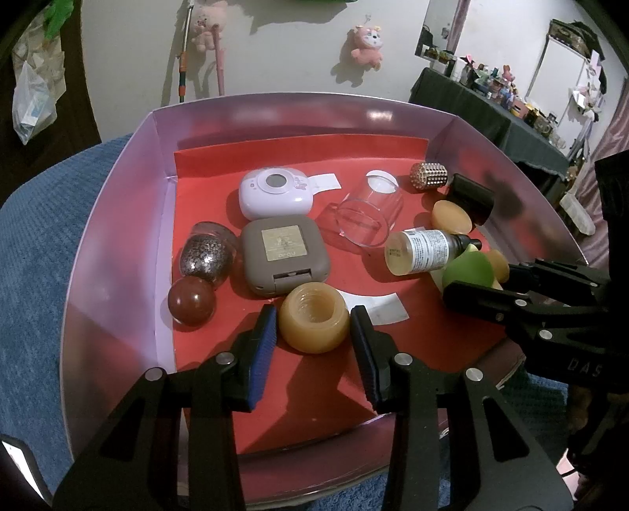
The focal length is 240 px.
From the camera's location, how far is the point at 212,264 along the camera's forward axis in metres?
0.116

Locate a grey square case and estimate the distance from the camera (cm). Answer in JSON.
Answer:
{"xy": [284, 253], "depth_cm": 13.0}

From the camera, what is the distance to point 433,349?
0.123 meters

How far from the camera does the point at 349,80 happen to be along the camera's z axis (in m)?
1.049

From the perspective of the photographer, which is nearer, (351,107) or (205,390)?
(205,390)

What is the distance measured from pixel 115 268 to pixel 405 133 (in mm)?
267

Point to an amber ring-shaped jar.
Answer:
[313,317]

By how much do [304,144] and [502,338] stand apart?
0.222 meters

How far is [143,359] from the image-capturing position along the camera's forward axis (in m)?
0.086

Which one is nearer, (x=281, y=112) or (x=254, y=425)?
(x=254, y=425)

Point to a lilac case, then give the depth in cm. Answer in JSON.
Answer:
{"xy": [275, 192], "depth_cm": 14.9}

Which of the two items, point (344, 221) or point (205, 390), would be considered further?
point (344, 221)

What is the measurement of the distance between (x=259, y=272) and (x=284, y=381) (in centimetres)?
5.7

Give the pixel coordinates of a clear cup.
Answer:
(366, 214)

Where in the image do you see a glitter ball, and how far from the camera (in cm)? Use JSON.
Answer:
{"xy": [206, 259], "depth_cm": 11.5}

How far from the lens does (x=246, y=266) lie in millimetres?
125

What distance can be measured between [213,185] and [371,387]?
0.577ft

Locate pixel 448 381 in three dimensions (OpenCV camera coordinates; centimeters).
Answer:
(4.7, 4.5, 6.5)

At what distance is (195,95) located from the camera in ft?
2.961

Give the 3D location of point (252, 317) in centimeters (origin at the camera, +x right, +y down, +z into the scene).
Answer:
(-3.2, 3.6, 12.4)

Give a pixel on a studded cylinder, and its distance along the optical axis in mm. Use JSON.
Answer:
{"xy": [429, 175], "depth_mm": 194}

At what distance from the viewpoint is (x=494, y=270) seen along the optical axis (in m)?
0.125

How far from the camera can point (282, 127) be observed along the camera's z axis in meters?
0.183
